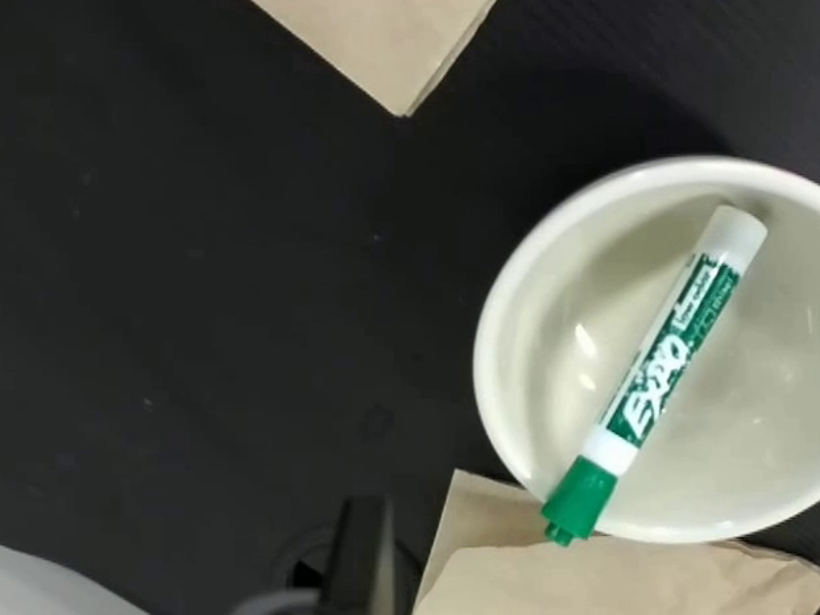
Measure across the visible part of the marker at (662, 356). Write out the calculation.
Physical size ~ 11.7 cm
Endpoints: (555, 542), (746, 213)
Size in the image = sqrt((746 - 555)**2 + (542 - 213)**2) = 380 px
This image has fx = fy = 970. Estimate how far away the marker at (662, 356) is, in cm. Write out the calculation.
Distance from the camera = focal length * physical size / size in the image = 970 * 11.7 / 380 = 29.9 cm
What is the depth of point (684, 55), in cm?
29.9
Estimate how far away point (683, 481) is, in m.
0.333
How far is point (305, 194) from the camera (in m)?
0.328
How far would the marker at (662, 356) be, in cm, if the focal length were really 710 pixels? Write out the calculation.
Distance from the camera = focal length * physical size / size in the image = 710 * 11.7 / 380 = 21.9 cm
